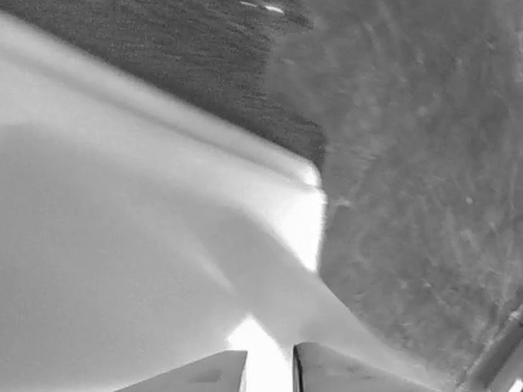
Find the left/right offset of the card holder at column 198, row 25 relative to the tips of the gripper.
1.9 cm left
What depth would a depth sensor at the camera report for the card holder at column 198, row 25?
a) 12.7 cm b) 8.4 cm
a
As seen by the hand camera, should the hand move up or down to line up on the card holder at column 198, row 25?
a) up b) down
a
